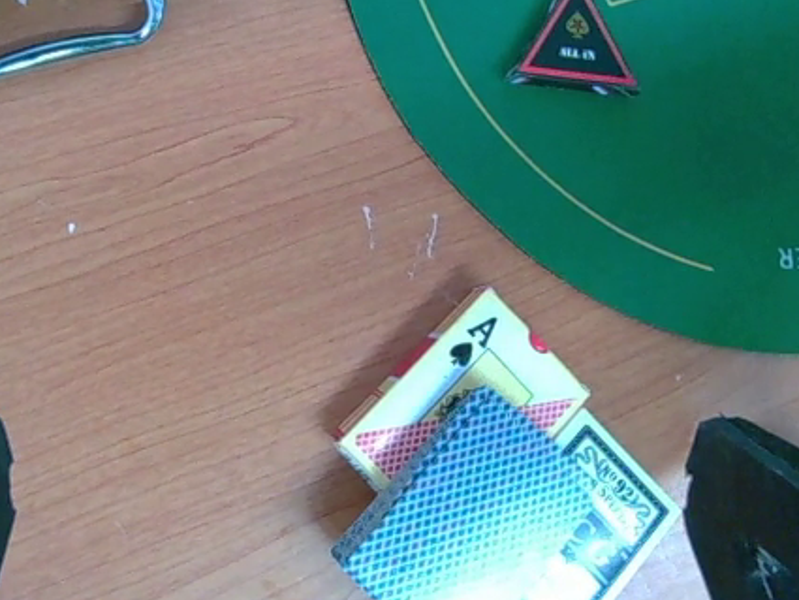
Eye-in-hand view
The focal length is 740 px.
(1) To centre the triangular token near (574, 46) in the shot, which way should the camera pan, left or right? Answer in JSON.
Solution: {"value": "right"}
(2) Scanning this image left to right, as in English, would you reach the triangular token near (574, 46) before or after the centre? Answer in JSON.
Solution: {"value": "after"}
(3) Which direction, left or right, in the camera's frame, would you tell someone to slide the gripper so it sits level with the playing cards near (472, 518) side to side? Answer in JSON.
Solution: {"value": "right"}
